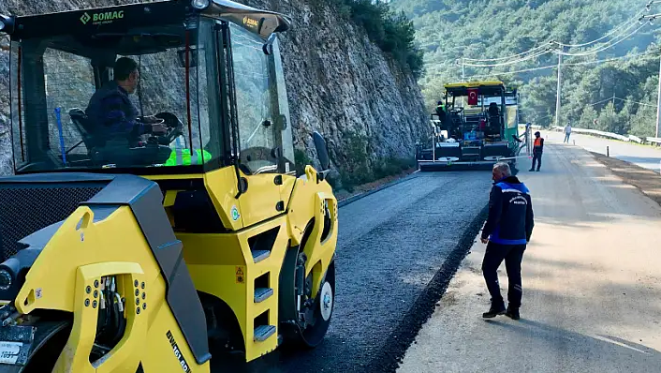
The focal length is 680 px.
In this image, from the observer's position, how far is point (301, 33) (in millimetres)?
23153

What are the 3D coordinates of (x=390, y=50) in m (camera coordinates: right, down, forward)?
(3.12, -7.04, 35.20)

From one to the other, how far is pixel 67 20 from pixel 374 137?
23.5m

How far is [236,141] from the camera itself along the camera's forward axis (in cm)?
436

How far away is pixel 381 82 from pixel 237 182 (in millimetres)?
28127

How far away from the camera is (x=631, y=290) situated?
26.4 feet

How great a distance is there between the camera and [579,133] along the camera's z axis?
2848 inches

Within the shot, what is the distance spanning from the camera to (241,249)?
4.25m

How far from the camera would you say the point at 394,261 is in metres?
9.35

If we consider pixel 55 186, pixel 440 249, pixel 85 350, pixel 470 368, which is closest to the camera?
pixel 85 350

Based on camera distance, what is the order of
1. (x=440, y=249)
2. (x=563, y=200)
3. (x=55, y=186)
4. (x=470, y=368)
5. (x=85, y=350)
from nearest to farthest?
1. (x=85, y=350)
2. (x=55, y=186)
3. (x=470, y=368)
4. (x=440, y=249)
5. (x=563, y=200)

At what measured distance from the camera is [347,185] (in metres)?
20.6

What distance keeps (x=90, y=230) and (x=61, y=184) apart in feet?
2.86

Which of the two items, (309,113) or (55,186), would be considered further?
(309,113)

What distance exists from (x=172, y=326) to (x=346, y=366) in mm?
2362

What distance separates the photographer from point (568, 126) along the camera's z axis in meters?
52.8

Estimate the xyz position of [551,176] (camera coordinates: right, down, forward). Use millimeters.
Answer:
(7538, -329, 23077)

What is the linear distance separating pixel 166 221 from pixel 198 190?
25.4 inches

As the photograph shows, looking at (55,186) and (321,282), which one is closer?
(55,186)

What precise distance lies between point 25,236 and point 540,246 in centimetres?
893

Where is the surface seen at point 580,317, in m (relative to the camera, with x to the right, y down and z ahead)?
(2.59, 1.35, 6.97)

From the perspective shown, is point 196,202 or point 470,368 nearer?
point 196,202

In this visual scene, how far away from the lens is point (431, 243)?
426 inches
